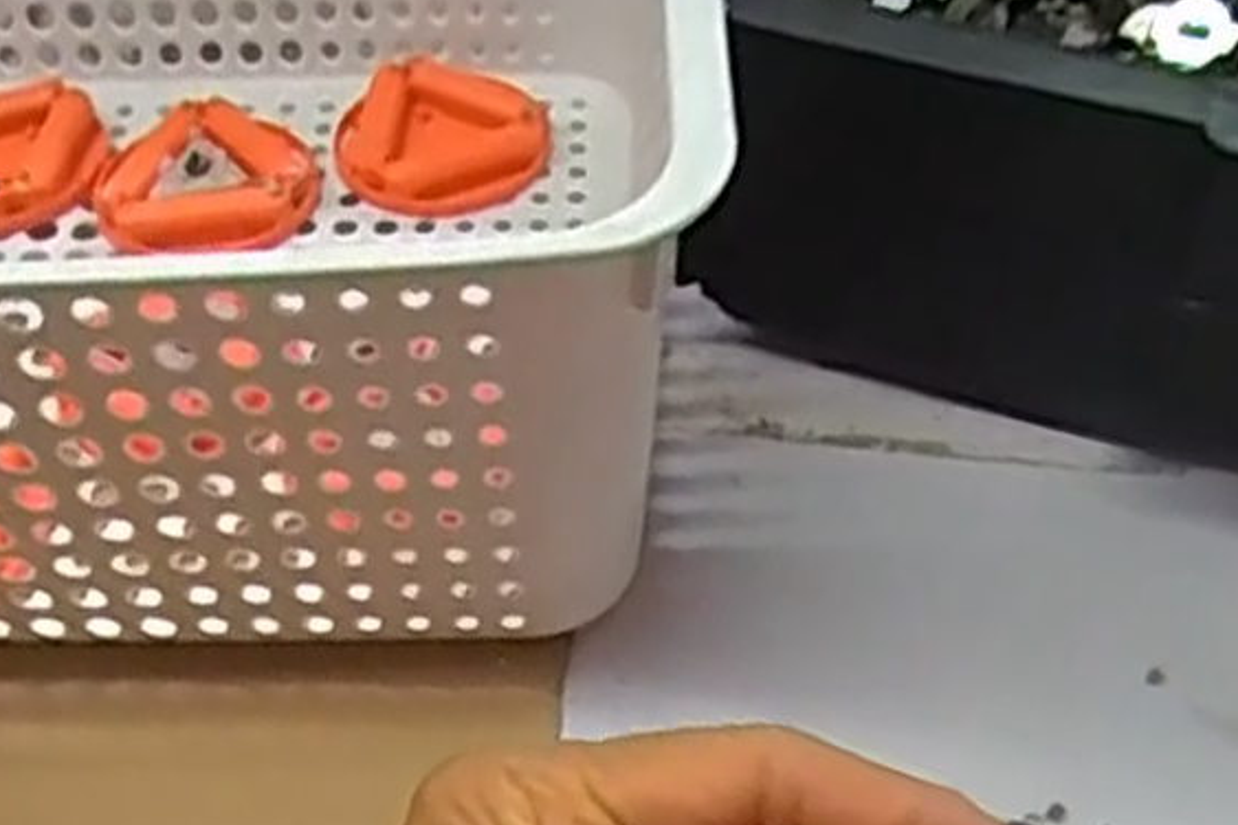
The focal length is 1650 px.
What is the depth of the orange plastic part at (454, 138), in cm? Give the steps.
Edge pixels: (333, 139), (551, 139)
True size: about 6.4 cm
Size in the image = 551 - 333 = 218 px
Depth = focal length * true size / size in the image = 1650 * 6.4 / 218 = 48.4 cm
